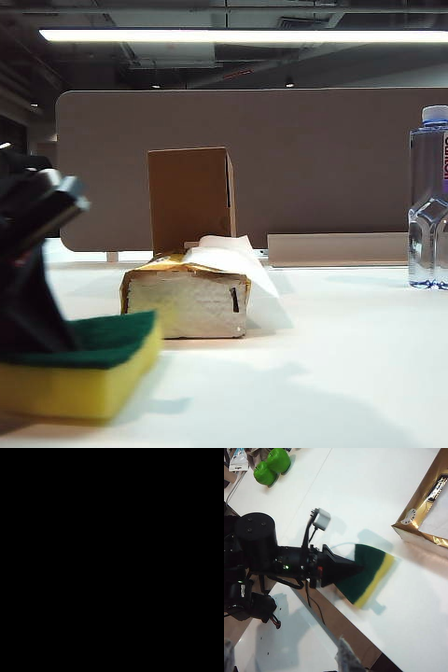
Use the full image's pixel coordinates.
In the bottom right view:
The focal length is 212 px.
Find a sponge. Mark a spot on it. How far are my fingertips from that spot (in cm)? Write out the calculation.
Where the fingertips would meet: at (287, 642), depth ≈ 9.6 cm
Sponge: at (367, 571), depth ≈ 37.5 cm
Forward = object depth - fingertip depth = 37.5 - 9.6 = 27.9 cm
Right of the fingertips ≈ 11.6 cm
Down from the fingertips ≈ -1.6 cm
Distance = sqrt(forward^2 + right^2 + down^2) = sqrt(27.9^2 + 11.6^2 + (-1.6)^2) = 30.3 cm
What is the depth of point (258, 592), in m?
2.124
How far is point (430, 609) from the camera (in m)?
0.294
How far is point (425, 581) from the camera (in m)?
0.310
